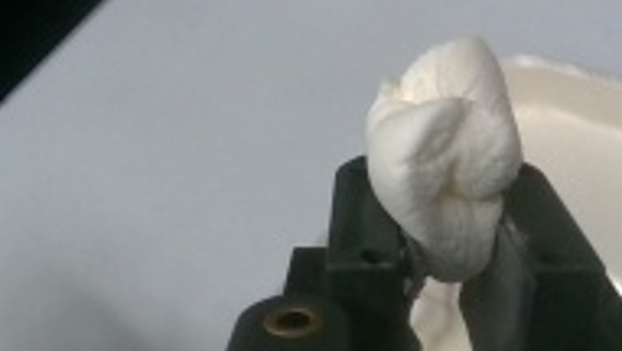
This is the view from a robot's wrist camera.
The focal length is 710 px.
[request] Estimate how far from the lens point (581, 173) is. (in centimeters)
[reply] 23.2
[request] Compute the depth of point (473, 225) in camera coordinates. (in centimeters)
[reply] 9.1
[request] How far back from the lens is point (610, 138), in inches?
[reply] 9.2
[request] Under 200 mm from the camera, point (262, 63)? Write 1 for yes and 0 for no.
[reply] 0
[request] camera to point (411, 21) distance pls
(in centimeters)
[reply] 32.8
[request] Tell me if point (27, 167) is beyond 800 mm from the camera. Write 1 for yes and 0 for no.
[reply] 0
